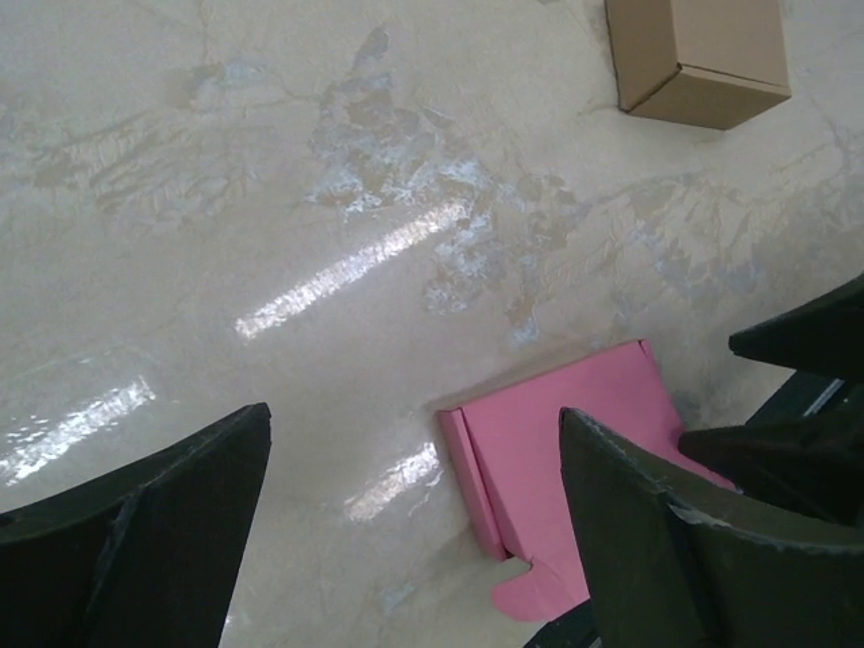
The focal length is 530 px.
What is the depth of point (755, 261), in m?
0.377
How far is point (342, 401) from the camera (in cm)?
27.4
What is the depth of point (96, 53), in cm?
25.7
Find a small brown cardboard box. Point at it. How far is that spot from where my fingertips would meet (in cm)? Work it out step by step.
Where the fingertips would meet: pixel (411, 415), depth ≈ 14.8 cm
Small brown cardboard box: pixel (697, 61), depth ≈ 31.2 cm
Forward = object depth − fingertip depth = 31.2 − 14.8 = 16.4 cm
Right of the fingertips ≈ 16.2 cm
Down from the fingertips ≈ -18.5 cm
Distance = √(forward² + right² + down²) = √(16.4² + 16.2² + (-18.5)²) = 29.6 cm
